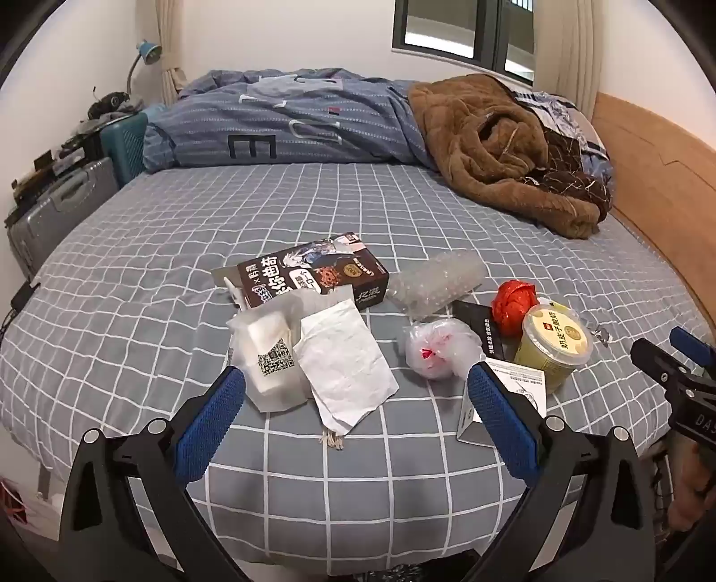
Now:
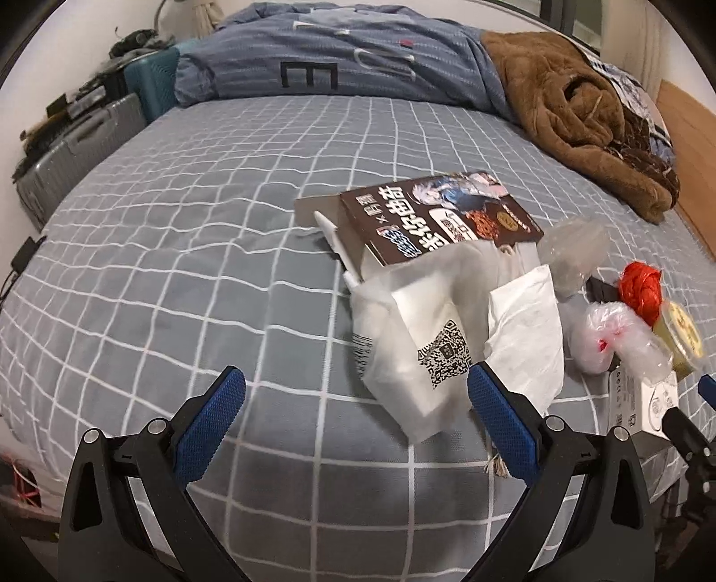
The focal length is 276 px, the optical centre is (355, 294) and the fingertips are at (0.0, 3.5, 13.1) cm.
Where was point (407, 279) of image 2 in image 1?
[257, 316]
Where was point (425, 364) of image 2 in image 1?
[259, 362]
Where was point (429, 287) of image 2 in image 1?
[271, 320]
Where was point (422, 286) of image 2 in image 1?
[266, 320]
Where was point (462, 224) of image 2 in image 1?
[310, 278]
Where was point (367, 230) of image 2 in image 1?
[247, 288]
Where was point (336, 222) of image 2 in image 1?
[240, 283]
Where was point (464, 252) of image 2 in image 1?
[291, 297]
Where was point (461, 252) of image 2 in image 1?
[289, 298]
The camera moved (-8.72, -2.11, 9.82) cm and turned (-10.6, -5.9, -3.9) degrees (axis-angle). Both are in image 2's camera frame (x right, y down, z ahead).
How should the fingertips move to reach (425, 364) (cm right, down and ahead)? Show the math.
Match in image 1: (259, 362)
Lens distortion: too large to triangulate
Depth ≈ 12.0 cm
Right of the camera ≈ 3.2 cm
Down from the camera ≈ 3.2 cm
Offset = (right, down, depth) − fingertips = (3.2, 3.2, 12.0) − (0.0, 3.5, 13.1) = (3.2, -0.3, -1.1) cm
Is that point where the fingertips would close? maybe
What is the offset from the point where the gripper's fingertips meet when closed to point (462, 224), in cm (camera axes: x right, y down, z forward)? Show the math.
Match in image 1: (310, 278)
Lens distortion: too large to triangulate
Depth ≈ 17.5 cm
Right of the camera ≈ 7.3 cm
Down from the camera ≈ -4.8 cm
Offset = (right, down, depth) − fingertips = (7.3, -4.8, 17.5) − (0.0, 3.5, 13.1) = (7.3, -8.3, 4.4) cm
Is that point where the fingertips would close? no
